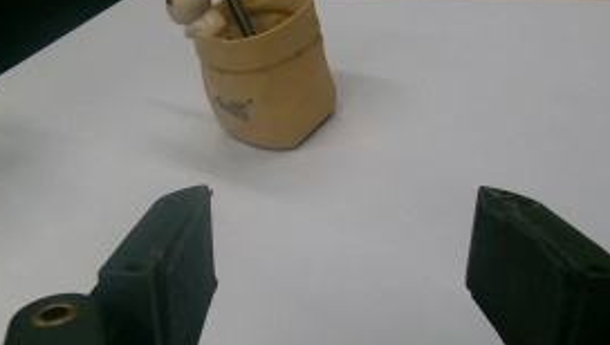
[request] What's the camera's distance to pixel (104, 151)? Reply in plain English.
[reply] It's roughly 14.3 inches from the lens.
[request] Check the photo: how much farther is pixel (521, 63) than pixel (456, 175)? Reply in plain English.
[reply] The gap is 2.5 inches.
[request] From where this photo was taken, how far away is pixel (68, 290)? Reply in plain English.
[reply] About 10.2 inches from the camera.
